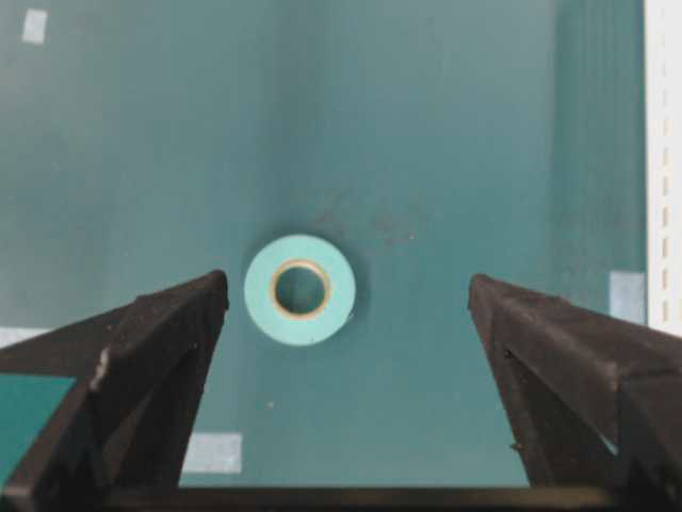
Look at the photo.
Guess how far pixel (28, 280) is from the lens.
Approx. 33.9 centimetres
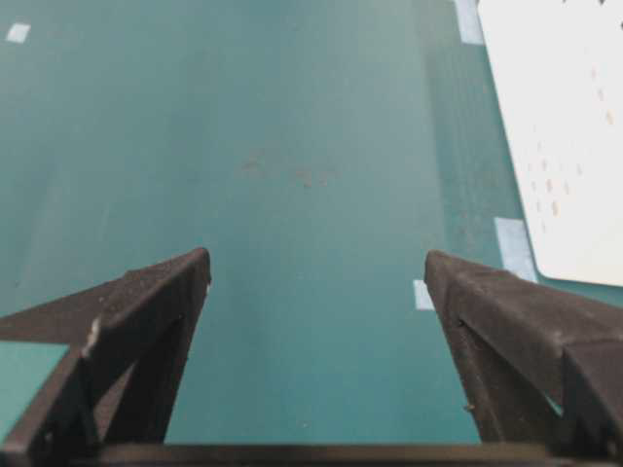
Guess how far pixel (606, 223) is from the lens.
Approx. 30.6 centimetres
